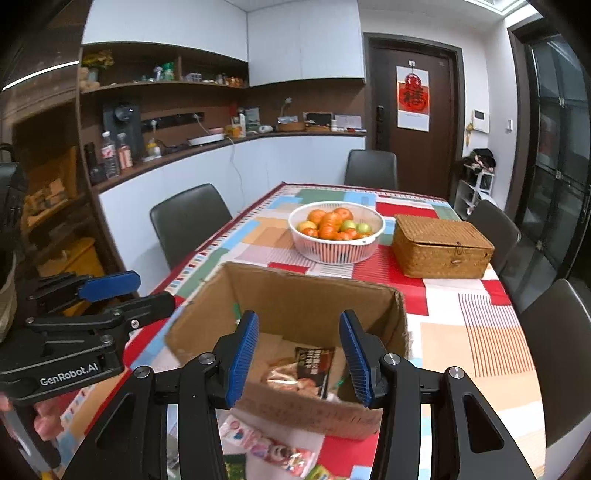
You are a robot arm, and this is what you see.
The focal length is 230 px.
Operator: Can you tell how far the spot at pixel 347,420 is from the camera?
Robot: Roughly 154mm.
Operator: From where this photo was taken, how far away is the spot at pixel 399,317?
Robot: Roughly 219mm.
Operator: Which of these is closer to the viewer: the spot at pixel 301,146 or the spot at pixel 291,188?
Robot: The spot at pixel 291,188.
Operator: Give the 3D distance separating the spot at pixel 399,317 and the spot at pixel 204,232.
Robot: Roughly 858mm.
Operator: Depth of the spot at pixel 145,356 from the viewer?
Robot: Roughly 319mm.
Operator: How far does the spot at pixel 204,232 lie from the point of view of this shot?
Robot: Roughly 897mm.
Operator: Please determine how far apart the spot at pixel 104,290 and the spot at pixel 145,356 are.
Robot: Roughly 276mm.
